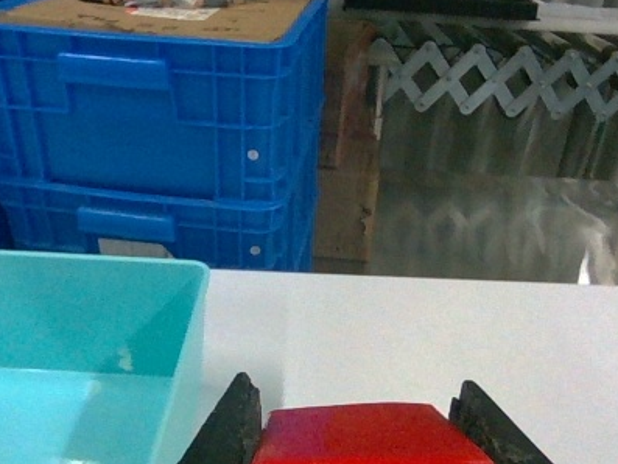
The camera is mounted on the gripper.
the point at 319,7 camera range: 798 mm
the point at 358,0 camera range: 1610 mm
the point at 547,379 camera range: 509 mm
